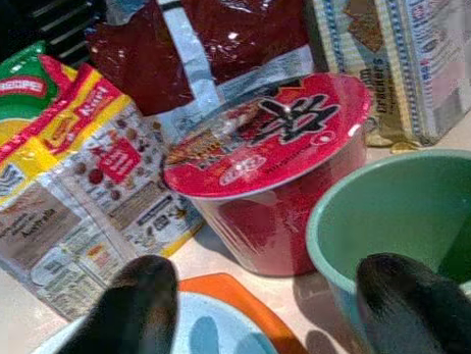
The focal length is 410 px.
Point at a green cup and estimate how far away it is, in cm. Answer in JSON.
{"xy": [462, 211], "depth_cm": 18.6}
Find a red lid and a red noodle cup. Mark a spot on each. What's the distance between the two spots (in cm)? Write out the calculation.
Red lid: pixel (282, 129), depth ≈ 24.4 cm
Red noodle cup: pixel (255, 165), depth ≈ 22.5 cm
Difference across the image ≈ 3.0 cm
Depth difference = 24.4 - 22.5 = 1.9 cm
Total distance = sqrt(difference across the image^2 + depth difference^2) = sqrt(3.0^2 + 1.9^2) = 3.6 cm
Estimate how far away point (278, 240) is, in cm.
24.6
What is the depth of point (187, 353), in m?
0.202
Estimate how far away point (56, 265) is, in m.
0.289
